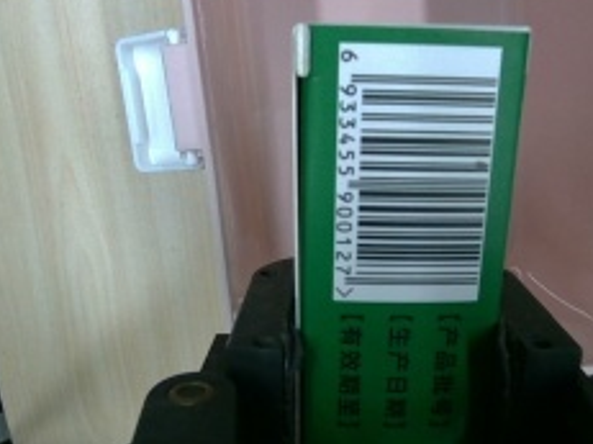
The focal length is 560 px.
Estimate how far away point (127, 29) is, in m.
0.283
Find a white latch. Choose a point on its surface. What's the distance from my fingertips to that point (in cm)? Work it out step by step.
Where the fingertips would meet: pixel (374, 301), depth ≈ 11.2 cm
White latch: pixel (155, 127), depth ≈ 19.6 cm
Forward = object depth - fingertip depth = 19.6 - 11.2 = 8.4 cm
Right of the fingertips ≈ -7.0 cm
Down from the fingertips ≈ -5.6 cm
Straight-line distance = √(forward² + right² + down²) = √(8.4² + (-7.0)² + (-5.6)²) = 12.3 cm
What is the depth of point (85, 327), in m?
0.321
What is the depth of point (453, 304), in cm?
7.9
